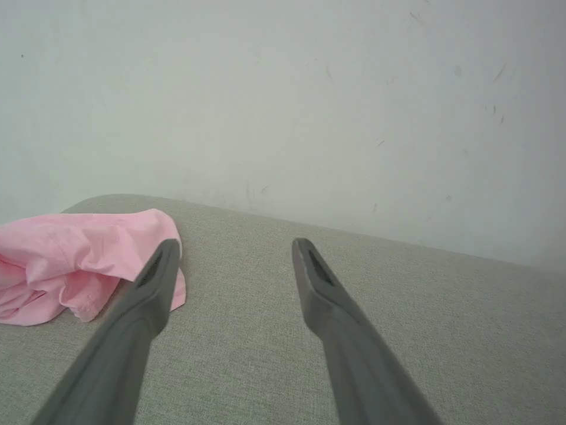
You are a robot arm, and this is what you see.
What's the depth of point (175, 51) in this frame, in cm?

Around 51.8 centimetres.

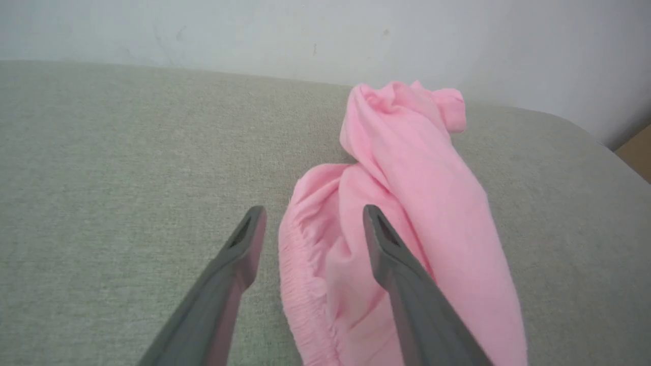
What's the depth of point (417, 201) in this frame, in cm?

Around 12.7 centimetres.

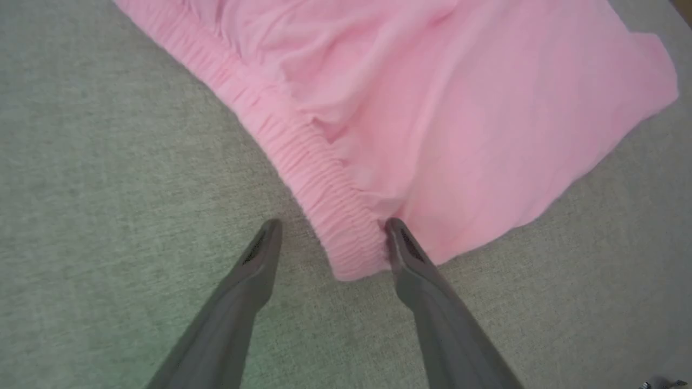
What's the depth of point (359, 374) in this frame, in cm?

Around 10.4 centimetres.

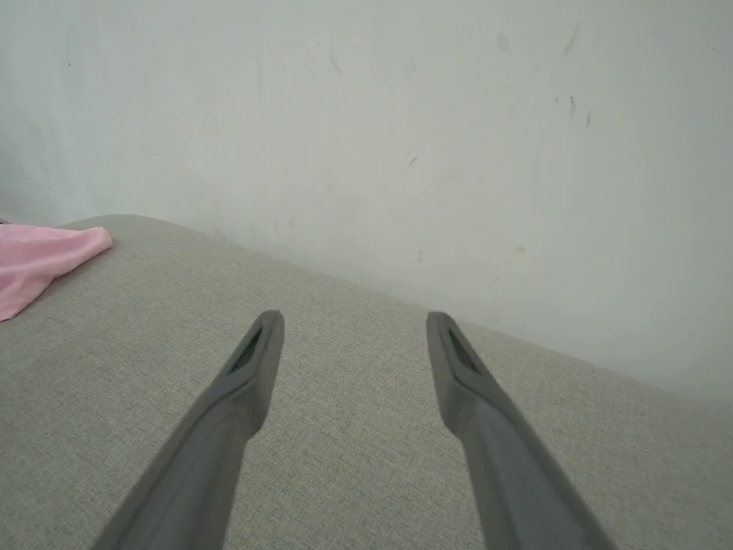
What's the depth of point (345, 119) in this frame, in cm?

Around 49.5 centimetres.

